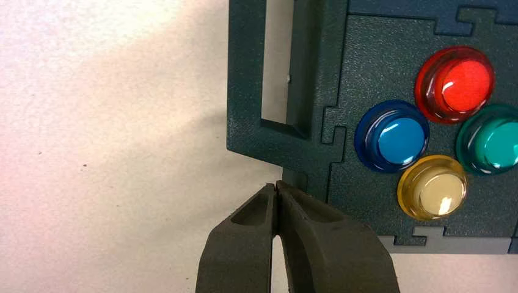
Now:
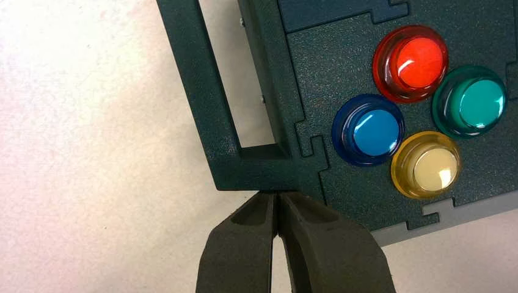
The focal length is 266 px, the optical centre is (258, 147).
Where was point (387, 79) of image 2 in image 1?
moved
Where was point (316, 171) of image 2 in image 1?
moved
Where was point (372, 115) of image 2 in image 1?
moved
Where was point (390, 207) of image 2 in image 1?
moved
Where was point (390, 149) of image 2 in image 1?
moved
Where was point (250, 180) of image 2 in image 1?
moved
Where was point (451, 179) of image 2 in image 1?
moved
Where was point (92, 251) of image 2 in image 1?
[199, 154]
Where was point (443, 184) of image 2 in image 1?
moved
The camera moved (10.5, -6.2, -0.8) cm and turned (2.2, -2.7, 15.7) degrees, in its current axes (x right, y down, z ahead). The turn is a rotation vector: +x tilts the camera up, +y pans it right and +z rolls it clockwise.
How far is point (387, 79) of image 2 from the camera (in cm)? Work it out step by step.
In image 1: it moved, so can't triangulate
Estimated depth ≈ 10.9 cm
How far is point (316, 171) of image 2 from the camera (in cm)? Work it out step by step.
In image 1: it moved, so can't triangulate
Estimated depth ≈ 12.0 cm
